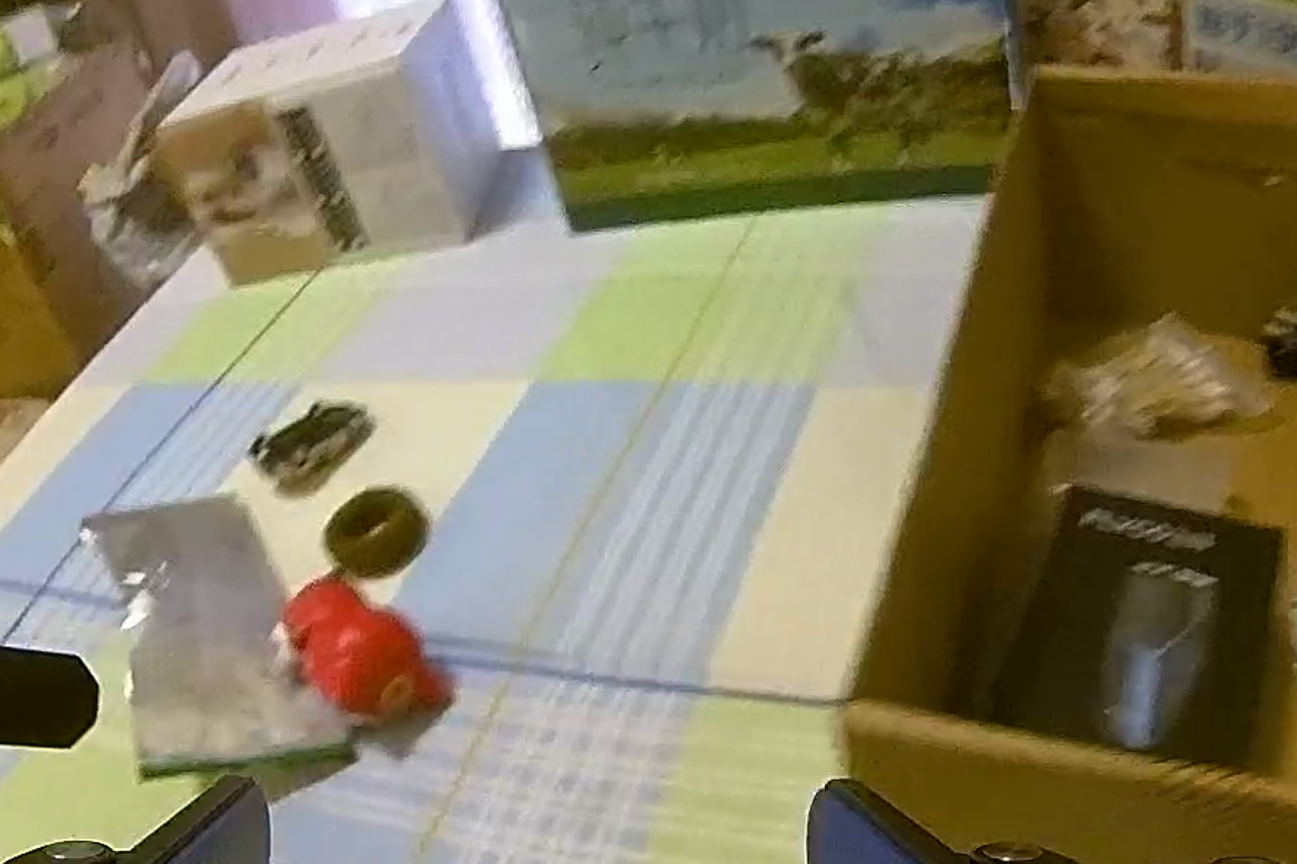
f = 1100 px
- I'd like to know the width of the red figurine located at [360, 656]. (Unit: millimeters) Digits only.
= 41
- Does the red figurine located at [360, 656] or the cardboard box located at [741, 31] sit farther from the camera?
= cardboard box
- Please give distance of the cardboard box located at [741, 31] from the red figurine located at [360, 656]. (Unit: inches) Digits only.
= 15.0
